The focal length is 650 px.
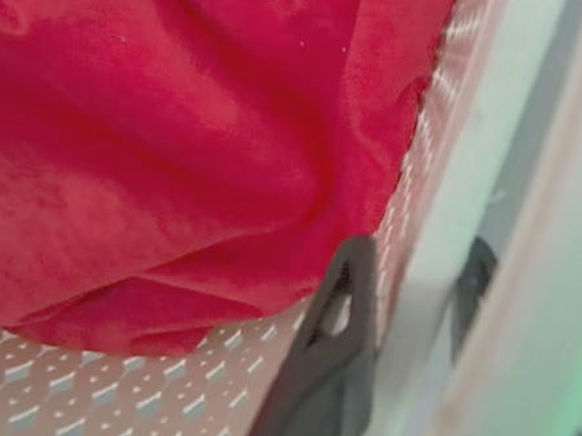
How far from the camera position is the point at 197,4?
0.182 meters

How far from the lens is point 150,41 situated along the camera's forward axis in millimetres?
177

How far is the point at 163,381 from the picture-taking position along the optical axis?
0.649ft

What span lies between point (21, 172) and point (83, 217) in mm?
20

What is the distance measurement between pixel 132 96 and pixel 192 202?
32mm

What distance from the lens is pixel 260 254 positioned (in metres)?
0.187

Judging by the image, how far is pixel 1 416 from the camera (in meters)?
0.193

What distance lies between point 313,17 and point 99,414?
12.5cm

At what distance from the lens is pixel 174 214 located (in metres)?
0.179

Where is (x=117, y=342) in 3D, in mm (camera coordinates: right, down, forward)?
(-49, 36, 198)

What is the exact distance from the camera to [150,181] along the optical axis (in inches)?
7.19

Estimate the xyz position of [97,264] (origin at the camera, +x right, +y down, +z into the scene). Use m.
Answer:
(-0.049, 0.012, 0.180)

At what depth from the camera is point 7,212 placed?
0.180 m

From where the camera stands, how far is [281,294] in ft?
0.605

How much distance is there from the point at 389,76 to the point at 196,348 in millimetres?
99

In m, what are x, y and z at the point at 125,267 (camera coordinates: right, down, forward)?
(-0.043, 0.013, 0.181)

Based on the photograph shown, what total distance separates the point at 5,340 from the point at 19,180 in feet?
0.177

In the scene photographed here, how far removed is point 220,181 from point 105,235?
32mm
